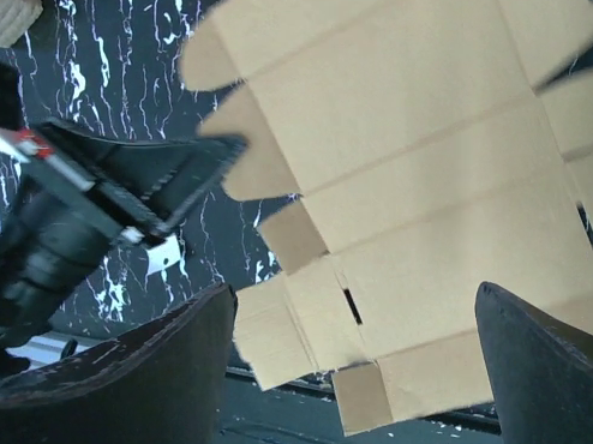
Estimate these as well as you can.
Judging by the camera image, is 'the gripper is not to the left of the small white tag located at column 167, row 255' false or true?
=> True
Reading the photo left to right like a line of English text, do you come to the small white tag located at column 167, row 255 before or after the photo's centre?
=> Before
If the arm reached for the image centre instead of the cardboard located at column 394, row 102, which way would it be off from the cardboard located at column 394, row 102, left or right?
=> Left
